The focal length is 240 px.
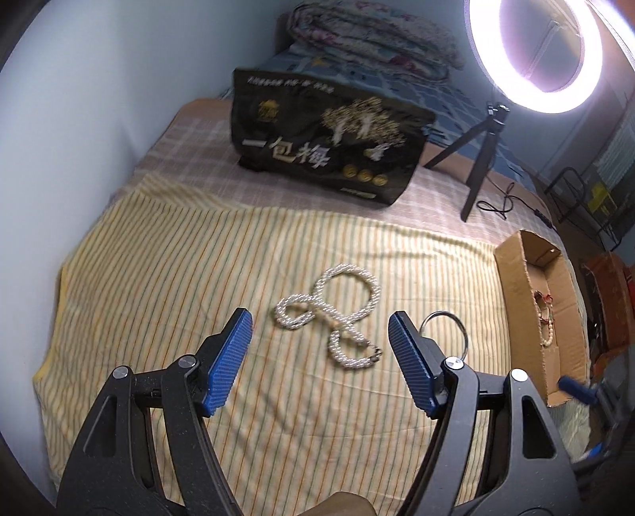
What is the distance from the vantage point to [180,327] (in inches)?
7.68

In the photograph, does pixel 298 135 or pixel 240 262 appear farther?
pixel 298 135

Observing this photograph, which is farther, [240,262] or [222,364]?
[240,262]

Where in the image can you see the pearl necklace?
(330, 314)

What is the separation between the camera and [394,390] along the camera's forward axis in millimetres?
200

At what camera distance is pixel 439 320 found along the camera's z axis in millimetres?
247

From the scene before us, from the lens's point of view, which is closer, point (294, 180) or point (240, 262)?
point (240, 262)

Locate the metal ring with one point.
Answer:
(457,322)

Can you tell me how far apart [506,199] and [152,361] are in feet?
2.206

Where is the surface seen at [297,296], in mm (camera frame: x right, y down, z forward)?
(-19, 43, 225)

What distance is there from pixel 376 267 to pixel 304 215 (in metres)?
0.102

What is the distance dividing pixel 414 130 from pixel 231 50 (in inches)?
21.82

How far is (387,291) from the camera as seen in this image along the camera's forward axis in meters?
0.257

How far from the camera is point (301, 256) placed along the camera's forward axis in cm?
26.0

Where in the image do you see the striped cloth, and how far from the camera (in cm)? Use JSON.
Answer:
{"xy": [159, 258], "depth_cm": 22.3}

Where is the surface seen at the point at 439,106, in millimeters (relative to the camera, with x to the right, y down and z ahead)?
(454, -538, 716)

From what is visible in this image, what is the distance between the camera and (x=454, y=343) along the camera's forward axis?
234 mm

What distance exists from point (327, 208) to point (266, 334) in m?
0.172

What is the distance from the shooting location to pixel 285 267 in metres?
0.250

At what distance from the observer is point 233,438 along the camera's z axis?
0.155 metres
